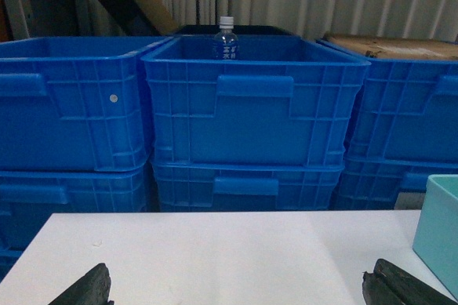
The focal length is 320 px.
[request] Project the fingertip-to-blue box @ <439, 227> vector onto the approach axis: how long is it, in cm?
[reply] about 21.5 centimetres
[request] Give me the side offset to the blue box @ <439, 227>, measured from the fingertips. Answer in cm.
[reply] 24.8 centimetres to the right
